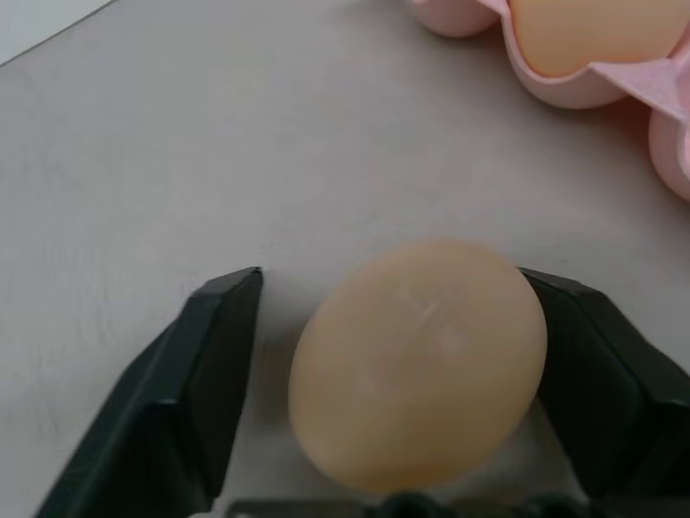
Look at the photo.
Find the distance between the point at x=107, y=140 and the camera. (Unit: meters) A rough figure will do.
0.13m
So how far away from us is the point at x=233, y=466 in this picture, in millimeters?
81mm
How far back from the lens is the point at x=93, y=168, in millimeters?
121mm
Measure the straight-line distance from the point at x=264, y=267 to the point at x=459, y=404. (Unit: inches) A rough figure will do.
2in
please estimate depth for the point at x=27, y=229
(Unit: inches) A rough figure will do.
4in
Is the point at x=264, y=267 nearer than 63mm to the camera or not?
No
